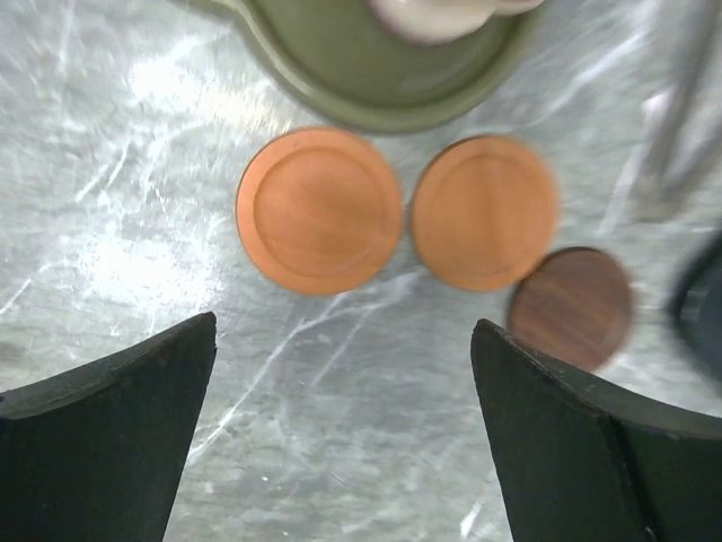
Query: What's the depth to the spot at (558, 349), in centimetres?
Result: about 28.7 cm
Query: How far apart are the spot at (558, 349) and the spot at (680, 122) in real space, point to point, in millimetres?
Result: about 159 mm
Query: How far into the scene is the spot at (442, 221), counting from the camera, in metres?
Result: about 0.251 m
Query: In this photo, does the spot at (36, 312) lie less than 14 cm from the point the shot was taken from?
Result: no
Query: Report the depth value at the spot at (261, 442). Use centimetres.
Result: about 26.9 cm
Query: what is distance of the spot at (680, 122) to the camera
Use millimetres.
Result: about 269 mm
